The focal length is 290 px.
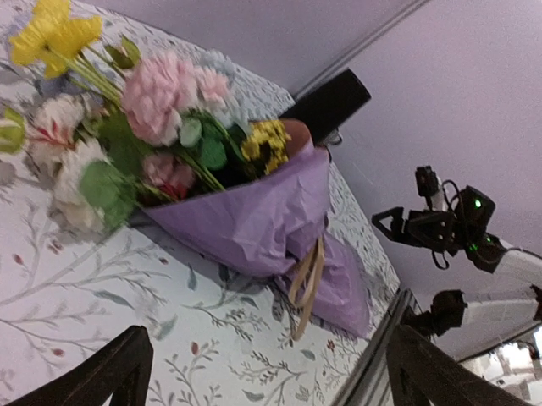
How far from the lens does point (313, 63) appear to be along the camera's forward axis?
834mm

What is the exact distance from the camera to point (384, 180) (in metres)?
0.821

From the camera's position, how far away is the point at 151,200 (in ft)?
0.783

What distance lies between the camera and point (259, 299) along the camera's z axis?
315mm

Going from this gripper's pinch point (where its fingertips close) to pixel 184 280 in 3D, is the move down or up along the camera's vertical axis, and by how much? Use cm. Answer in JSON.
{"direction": "down", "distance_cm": 2.4}

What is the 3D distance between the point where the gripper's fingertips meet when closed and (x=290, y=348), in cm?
24.4

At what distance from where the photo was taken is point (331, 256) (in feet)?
1.132

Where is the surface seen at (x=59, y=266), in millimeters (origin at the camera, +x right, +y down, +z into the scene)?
(-156, 50, 173)

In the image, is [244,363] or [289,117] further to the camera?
[289,117]

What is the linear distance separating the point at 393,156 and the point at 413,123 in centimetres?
11.9

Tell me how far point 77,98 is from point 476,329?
1031 mm

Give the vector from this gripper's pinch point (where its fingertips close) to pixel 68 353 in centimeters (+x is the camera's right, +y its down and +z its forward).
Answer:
(-13.6, 5.3, 5.0)

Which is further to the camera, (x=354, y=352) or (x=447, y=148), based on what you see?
(x=447, y=148)

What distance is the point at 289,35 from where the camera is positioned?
67.5 cm

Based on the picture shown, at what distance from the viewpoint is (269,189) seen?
248mm

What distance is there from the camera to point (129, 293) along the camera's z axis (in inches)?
8.17

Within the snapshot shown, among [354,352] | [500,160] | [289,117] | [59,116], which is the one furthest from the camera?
[500,160]

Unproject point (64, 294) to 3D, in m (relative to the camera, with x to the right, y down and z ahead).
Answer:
(-0.147, 0.069, 0.165)

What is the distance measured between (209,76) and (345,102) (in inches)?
11.47

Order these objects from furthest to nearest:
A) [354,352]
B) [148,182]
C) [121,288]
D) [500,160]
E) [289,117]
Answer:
[500,160] > [289,117] > [354,352] > [148,182] > [121,288]

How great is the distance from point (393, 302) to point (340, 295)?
1.208 feet

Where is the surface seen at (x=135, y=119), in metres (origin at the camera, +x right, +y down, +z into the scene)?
(-0.100, -0.060, 0.196)

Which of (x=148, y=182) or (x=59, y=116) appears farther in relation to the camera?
(x=148, y=182)

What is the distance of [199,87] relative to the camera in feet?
0.780

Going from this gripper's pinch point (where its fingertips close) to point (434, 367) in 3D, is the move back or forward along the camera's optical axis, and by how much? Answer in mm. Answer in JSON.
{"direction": "back", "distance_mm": 32}

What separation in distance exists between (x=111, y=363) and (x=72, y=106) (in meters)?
0.203

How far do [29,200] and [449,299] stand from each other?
0.722 metres
